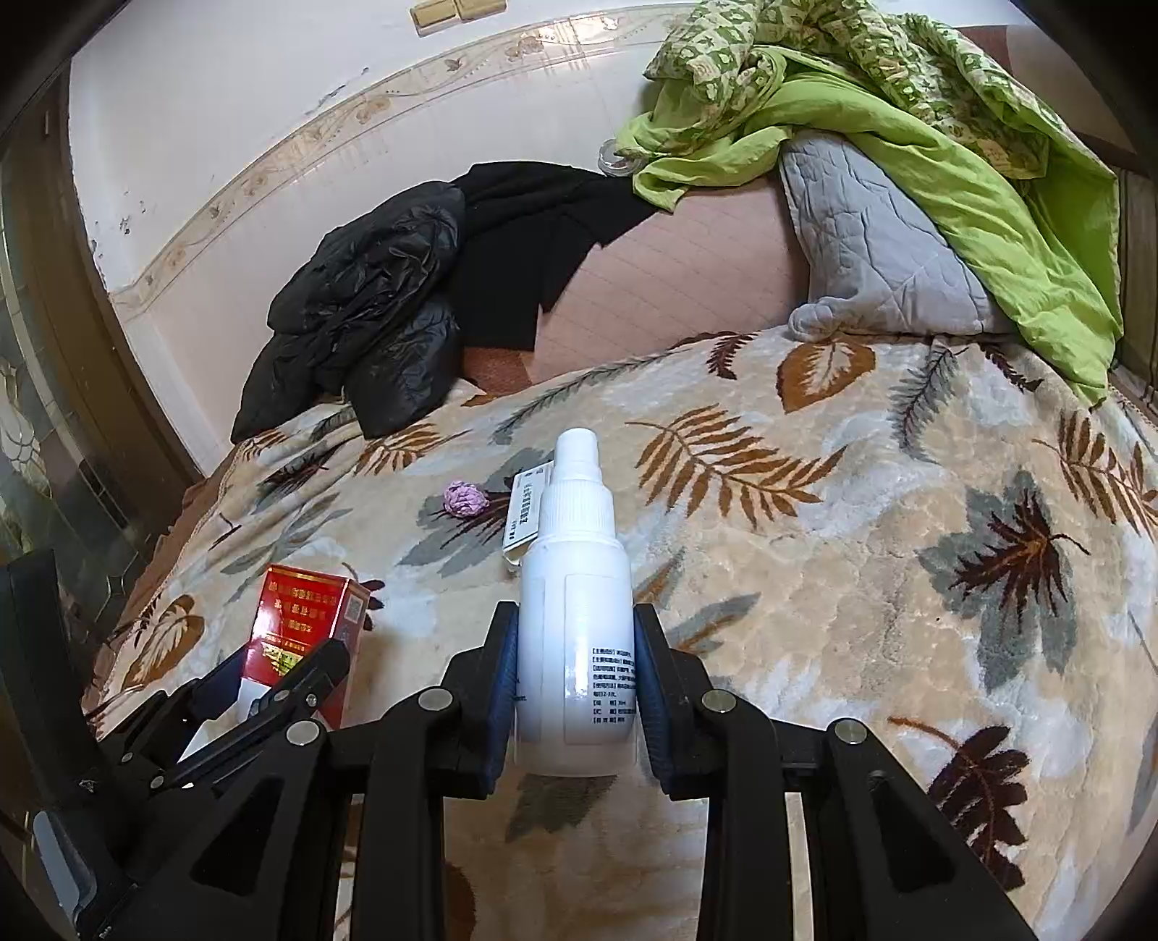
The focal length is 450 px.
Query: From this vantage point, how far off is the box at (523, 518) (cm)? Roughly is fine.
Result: about 27 cm
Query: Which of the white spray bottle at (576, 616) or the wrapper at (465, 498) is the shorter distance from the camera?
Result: the white spray bottle
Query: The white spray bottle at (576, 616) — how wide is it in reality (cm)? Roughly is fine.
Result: about 3 cm
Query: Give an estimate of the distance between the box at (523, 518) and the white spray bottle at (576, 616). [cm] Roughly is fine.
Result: about 17 cm
